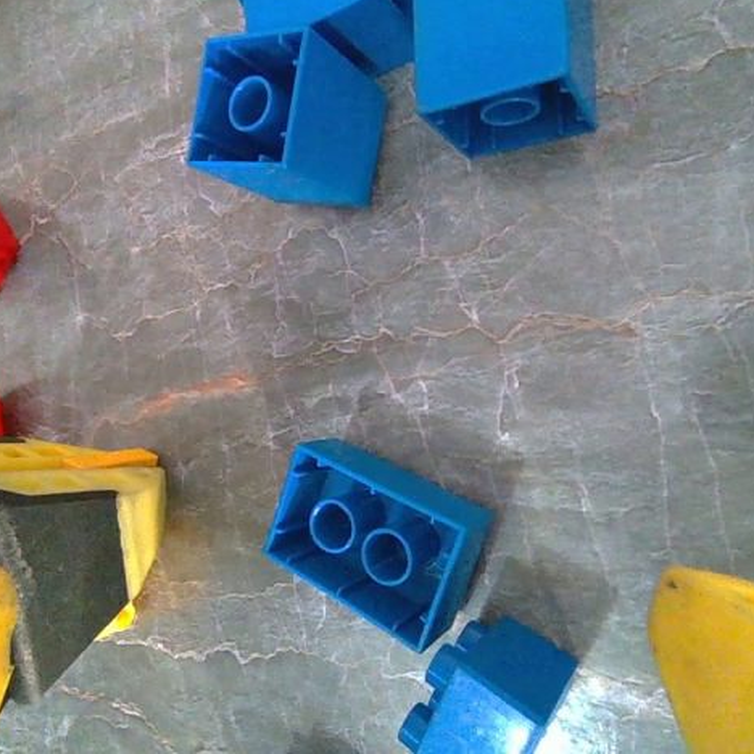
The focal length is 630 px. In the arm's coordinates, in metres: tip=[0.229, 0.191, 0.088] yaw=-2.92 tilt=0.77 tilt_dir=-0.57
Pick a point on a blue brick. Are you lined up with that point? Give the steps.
Blue brick: at (384, 540)
Going straight down, the gripper lands at: (477, 533)
Gap right in the picture ≈ -0.023 m
Gap up in the picture ≈ -0.004 m
Picture right, in the arm's axes = (cos(yaw), sin(yaw)) = (cos(-2.92), sin(-2.92)) = (-0.976, -0.220)
Picture up, in the arm's axes = (-sin(yaw), cos(yaw)) = (0.220, -0.976)
Move = gap right * picture right + gap up * picture up = -0.023 * (-0.976, -0.220) + (-0.004) * (0.220, -0.976) = (0.022, 0.009) m
New position = tip + move = (0.229, 0.191) + (0.022, 0.009) = (0.251, 0.200) m
Length of the move = sqrt(0.022^2 + 0.009^2) = 0.024 m
Lined up (within 0.02 m)? 0.024 >= 0.02, so no
